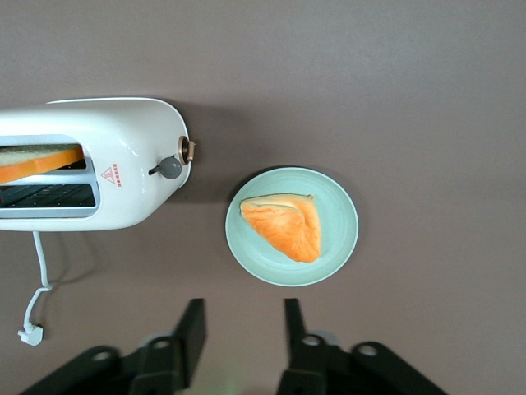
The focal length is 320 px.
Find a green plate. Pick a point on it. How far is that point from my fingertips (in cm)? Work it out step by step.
Where the fingertips would meet: pixel (246, 307), depth ≈ 15.5 cm
Green plate: pixel (267, 263), depth ≈ 51.6 cm
Forward = object depth - fingertip depth = 51.6 - 15.5 = 36.1 cm
Right of the fingertips ≈ 1.1 cm
Down from the fingertips ≈ 5.3 cm
Total distance = √(forward² + right² + down²) = √(36.1² + 1.1² + 5.3²) = 36.5 cm
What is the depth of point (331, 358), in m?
0.10
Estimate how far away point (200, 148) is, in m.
0.46
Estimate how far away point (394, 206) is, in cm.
47.8
